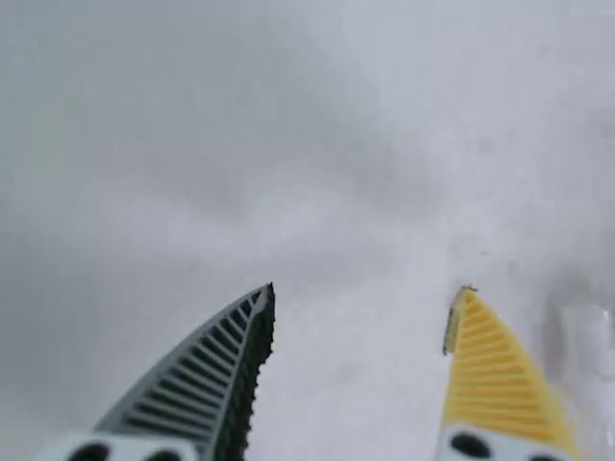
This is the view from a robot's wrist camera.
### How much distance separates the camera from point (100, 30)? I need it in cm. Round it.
The depth of point (100, 30) is 14 centimetres.

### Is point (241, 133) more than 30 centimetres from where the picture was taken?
No

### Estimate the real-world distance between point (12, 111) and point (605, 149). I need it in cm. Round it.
The straight-line distance between point (12, 111) and point (605, 149) is 20 centimetres.

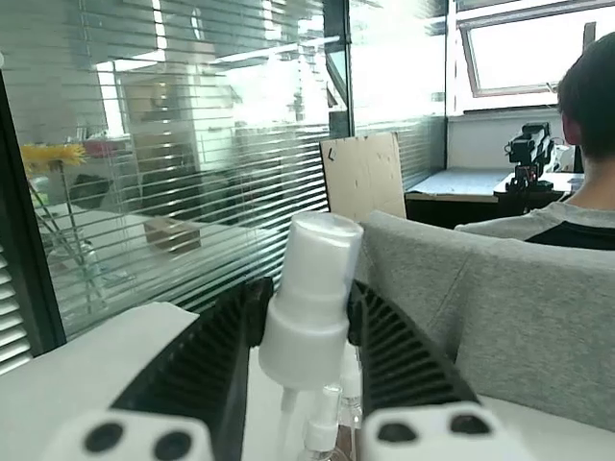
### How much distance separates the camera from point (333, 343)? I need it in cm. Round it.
The depth of point (333, 343) is 13 centimetres.

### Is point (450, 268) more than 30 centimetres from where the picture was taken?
Yes

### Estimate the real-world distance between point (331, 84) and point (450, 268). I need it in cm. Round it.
The straight-line distance between point (331, 84) and point (450, 268) is 89 centimetres.

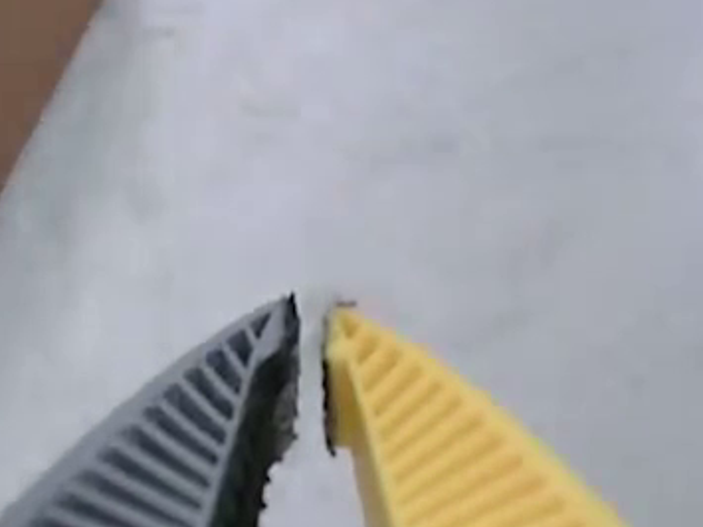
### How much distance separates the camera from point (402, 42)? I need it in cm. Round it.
The depth of point (402, 42) is 21 centimetres.

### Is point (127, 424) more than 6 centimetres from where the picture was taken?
Yes

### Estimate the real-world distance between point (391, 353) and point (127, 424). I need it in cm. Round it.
The straight-line distance between point (391, 353) and point (127, 424) is 4 centimetres.

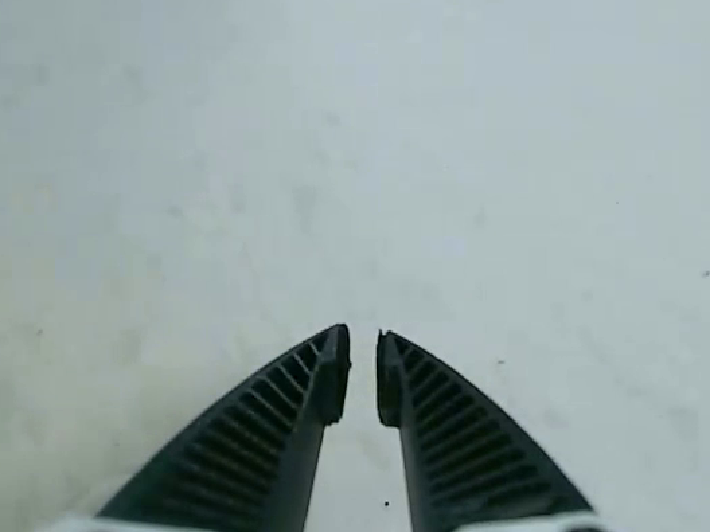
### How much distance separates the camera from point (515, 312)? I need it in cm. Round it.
The depth of point (515, 312) is 20 centimetres.

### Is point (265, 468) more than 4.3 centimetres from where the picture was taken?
Yes

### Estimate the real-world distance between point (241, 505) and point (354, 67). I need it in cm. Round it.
The straight-line distance between point (241, 505) and point (354, 67) is 20 centimetres.

